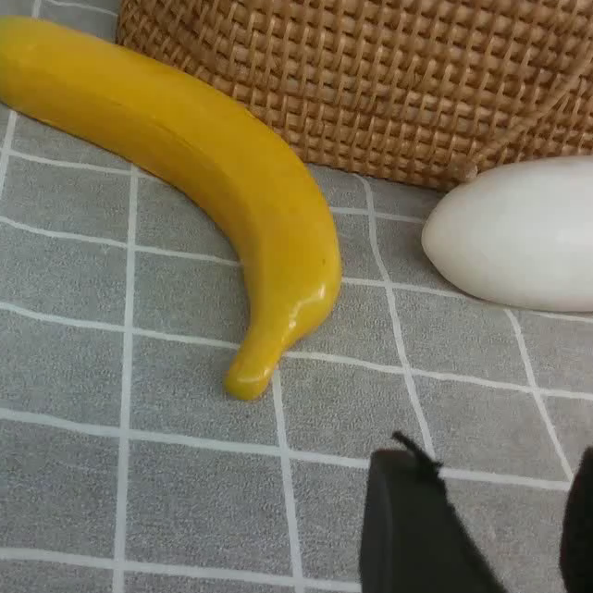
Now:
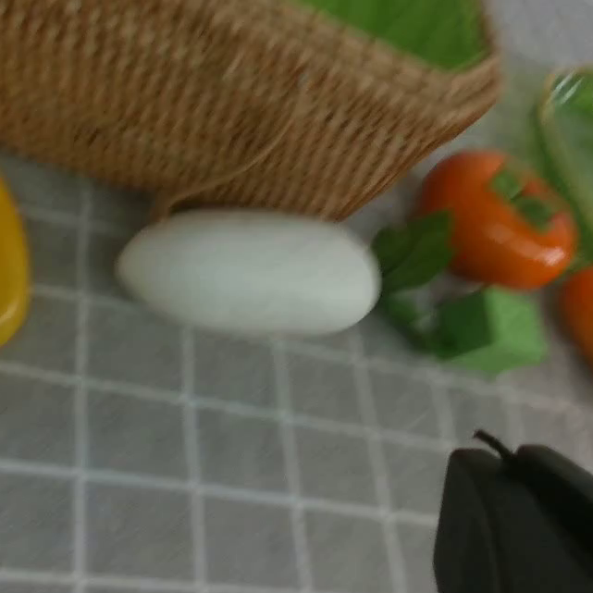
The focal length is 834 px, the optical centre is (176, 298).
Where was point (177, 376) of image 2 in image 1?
[515, 364]
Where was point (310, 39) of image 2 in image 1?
out of view
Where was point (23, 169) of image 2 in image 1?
hidden
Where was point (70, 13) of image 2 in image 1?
out of view
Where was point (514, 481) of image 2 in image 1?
on the gripper
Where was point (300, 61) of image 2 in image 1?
out of view
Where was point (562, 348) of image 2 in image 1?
out of view
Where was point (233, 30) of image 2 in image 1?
out of view
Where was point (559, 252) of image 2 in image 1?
out of view
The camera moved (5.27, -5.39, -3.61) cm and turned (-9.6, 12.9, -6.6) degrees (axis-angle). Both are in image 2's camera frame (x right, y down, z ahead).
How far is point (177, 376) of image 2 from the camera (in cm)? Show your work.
Match in image 1: (515, 364)
Lens distortion: small
Corrected for the turn = (515, 364) rotated by (9.6, -12.9, 6.6) degrees = (310, 250)
Shift in x = 310 - 177 = 133 px
Pixels from centre = 310 - 176 = 134 px
Depth = (focal length · move right - pixels from centre · move ahead) / shift = (834 · 5.27 - 134 · (-3.61)) / 133 = (4395.18 - (-483.74)) / 133 = 4878.92 / 133 = 36.7 cm
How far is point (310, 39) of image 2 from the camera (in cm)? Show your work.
Match in image 1: out of view, so can't triangulate
Estimated depth ≈ 30.8 cm
